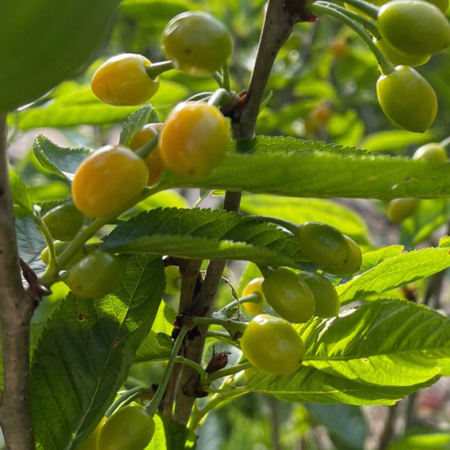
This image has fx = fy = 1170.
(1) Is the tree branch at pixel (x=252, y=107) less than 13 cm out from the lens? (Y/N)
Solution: N
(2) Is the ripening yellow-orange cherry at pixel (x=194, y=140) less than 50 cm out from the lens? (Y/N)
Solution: Y
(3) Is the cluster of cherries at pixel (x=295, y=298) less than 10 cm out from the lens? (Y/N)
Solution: N
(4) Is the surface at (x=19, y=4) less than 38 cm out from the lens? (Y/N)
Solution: Y
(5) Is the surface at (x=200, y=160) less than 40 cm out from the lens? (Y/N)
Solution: Y
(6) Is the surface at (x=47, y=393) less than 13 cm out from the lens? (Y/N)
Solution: N
